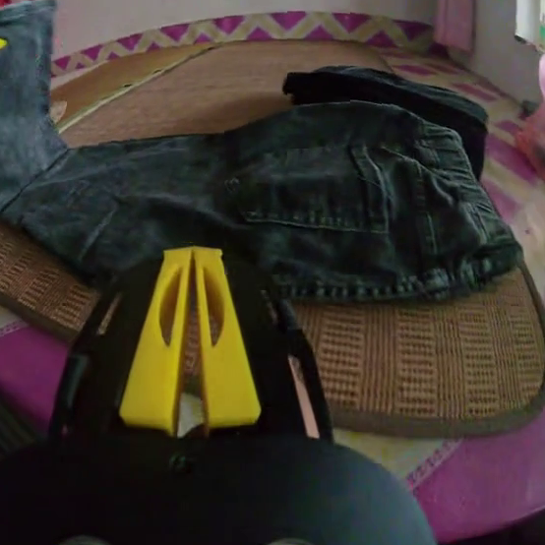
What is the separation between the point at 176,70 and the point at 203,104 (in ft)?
2.005

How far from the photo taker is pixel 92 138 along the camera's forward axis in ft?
1.906

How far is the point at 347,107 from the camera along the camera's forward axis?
0.384 m

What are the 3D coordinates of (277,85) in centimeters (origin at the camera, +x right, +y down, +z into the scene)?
(4.9, -59.2, 78.1)

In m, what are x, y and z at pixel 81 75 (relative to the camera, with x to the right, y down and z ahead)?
(-1.321, -1.473, 1.379)

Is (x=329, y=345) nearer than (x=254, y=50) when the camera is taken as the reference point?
Yes

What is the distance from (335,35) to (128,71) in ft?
4.666

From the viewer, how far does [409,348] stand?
258mm

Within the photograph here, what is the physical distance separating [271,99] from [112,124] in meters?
0.460

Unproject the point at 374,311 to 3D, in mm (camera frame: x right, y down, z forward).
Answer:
(105, 40, 282)

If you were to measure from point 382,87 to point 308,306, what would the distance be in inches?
19.06

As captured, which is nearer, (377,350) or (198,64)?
(377,350)

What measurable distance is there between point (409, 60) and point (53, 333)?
6.020 feet

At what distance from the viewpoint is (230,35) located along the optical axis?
1580 millimetres

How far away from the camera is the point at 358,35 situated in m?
1.493

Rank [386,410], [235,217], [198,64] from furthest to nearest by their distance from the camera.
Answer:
1. [198,64]
2. [235,217]
3. [386,410]

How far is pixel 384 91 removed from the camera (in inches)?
18.88

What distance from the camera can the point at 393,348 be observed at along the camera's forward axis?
259 millimetres

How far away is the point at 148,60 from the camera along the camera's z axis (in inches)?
50.88

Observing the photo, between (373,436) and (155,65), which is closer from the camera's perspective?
(373,436)

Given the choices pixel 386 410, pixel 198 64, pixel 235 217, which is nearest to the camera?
pixel 386 410

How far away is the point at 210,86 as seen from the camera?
2.640 ft
